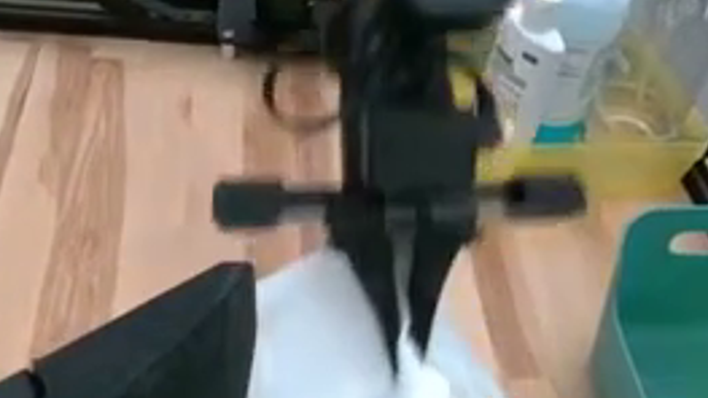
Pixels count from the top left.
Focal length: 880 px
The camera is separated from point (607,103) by 30.2 inches.
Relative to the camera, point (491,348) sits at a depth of 24.9 inches.
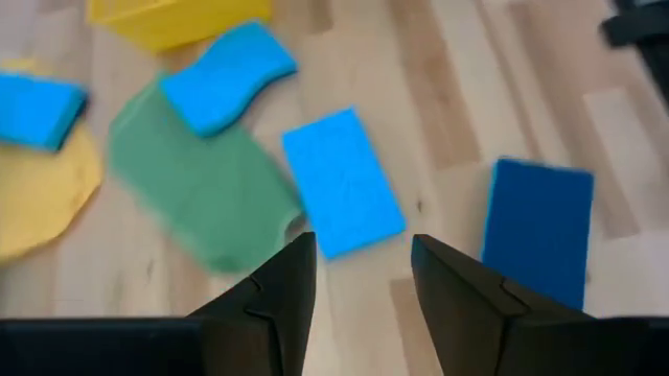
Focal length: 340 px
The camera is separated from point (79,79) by 12.8 inches.
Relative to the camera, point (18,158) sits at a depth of 11.8 inches.
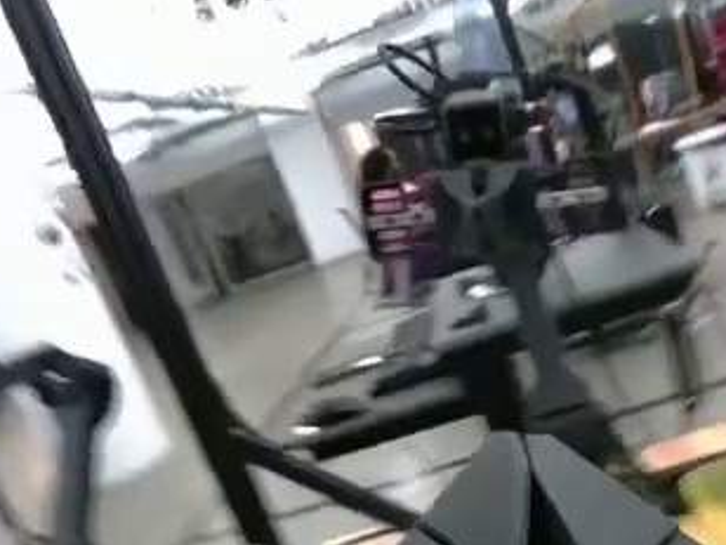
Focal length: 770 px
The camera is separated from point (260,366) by 202.9 inches.
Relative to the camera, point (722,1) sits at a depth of 213.0 inches.
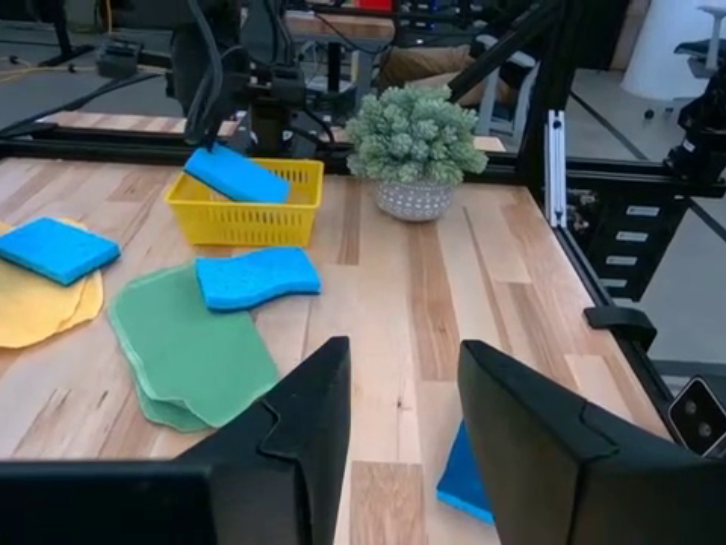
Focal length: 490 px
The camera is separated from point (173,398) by 13.8 inches.
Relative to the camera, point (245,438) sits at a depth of 2.4 inches.
